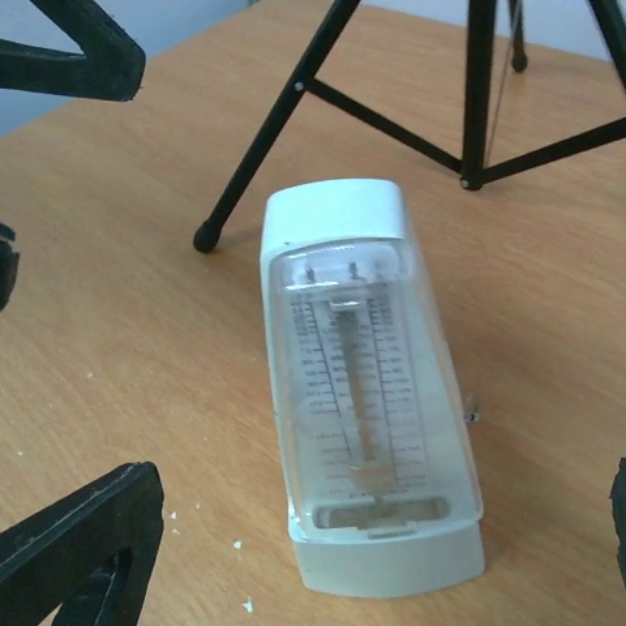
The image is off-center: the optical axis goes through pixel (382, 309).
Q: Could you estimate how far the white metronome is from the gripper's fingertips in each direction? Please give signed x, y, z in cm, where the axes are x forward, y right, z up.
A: (11.1, 0.0, -4.3)
